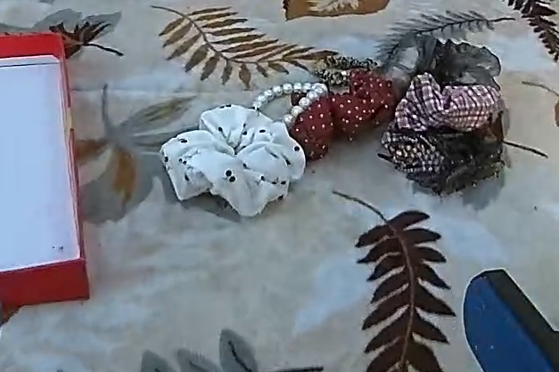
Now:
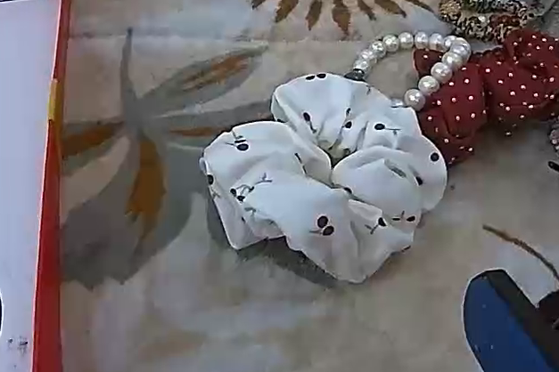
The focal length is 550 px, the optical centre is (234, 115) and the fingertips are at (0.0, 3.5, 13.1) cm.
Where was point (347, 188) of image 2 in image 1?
[244, 163]
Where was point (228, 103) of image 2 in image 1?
[172, 128]
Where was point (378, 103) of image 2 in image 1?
[263, 120]
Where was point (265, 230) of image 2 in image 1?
[199, 181]
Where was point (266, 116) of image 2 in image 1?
[196, 128]
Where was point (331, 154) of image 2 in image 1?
[235, 148]
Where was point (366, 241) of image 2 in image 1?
[254, 189]
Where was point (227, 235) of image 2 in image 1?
[176, 192]
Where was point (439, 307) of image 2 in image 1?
[302, 232]
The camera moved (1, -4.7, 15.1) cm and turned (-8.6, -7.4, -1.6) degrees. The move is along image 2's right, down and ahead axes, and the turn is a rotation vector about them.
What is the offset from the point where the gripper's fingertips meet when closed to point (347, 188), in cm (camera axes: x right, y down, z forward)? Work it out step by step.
Same point in image 1: (244, 163)
Lens distortion: small
Corrected for the turn = (244, 163) rotated by (8.6, 7.4, 1.6) degrees = (315, 82)
Shift in y = 82 - 188 = -106 px
Pixels from centre = 82 - 115 = -33 px
Depth = (focal length * move down - pixels from centre * move ahead) / shift = (550 * (-4.7) - (-33) * 15.1) / (-106) = (-2585 - (-498.3)) / (-106) = -2086.7 / (-106) = 19.7 cm
Right of the camera = (x - centre x) * depth / focal length = (347 - 234) * 19.7 / 550 = 4.0 cm
Down from the camera = (y - centre y) * depth / focal length = (188 - 115) * 19.7 / 550 = 2.6 cm
Offset = (right, down, depth) - fingertips = (4.0, 2.6, 19.7) - (0.0, 3.5, 13.1) = (4.0, -0.9, 6.6) cm
Is that point where the fingertips would close? no
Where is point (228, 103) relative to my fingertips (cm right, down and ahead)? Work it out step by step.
Same point in image 1: (172, 128)
Lens distortion: small
Corrected for the turn = (172, 128) rotated by (8.6, 7.4, 1.6) degrees = (244, 44)
Shift in y = 44 - 103 = -59 px
Pixels from centre = 44 - 115 = -71 px
Depth = (focal length * move down - pixels from centre * move ahead) / shift = (550 * (-4.7) - (-71) * 15.1) / (-59) = (-2585 - (-1072.1)) / (-59) = -1512.9 / (-59) = 25.6 cm
Right of the camera = (x - centre x) * depth / focal length = (228 - 234) * 25.6 / 550 = -0.3 cm
Down from the camera = (y - centre y) * depth / focal length = (103 - 115) * 25.6 / 550 = -0.6 cm
Offset = (right, down, depth) - fingertips = (-0.3, -0.6, 25.6) - (0.0, 3.5, 13.1) = (-0.3, -4.1, 12.5) cm
Is that point where the fingertips would close? no
